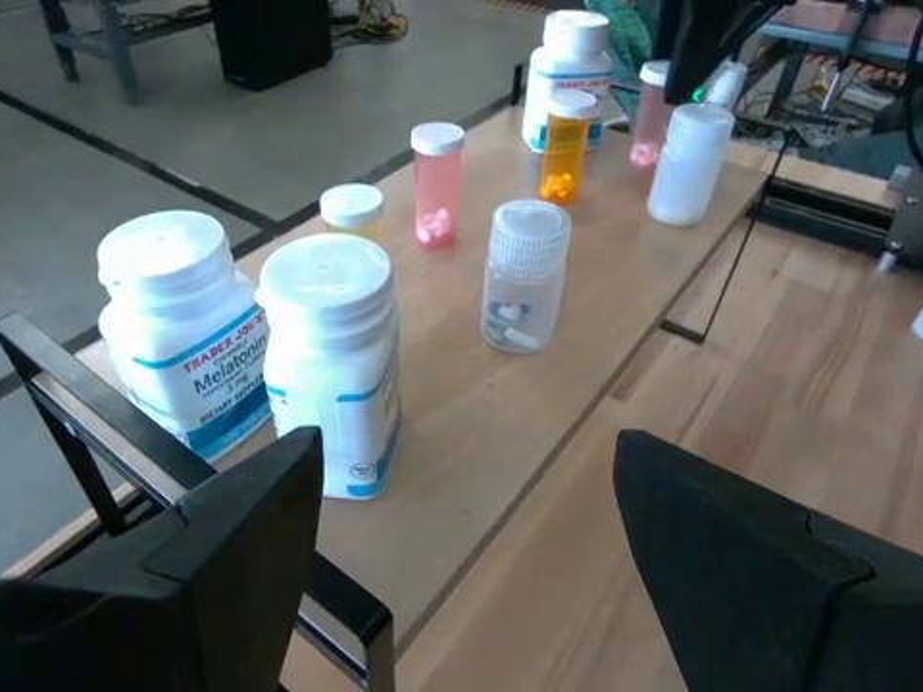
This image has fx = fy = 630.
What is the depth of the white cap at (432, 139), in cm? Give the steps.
Real span ≈ 2.6 cm
Opposite edges: (412, 139), (464, 139)
Apparent span = 464 - 412 = 52 px
Distance from the camera = focal length * real span / apparent span = 630 * 2.6 / 52 = 31.5 cm
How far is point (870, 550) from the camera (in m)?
0.07
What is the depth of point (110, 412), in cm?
20.8
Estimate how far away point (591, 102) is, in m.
0.35
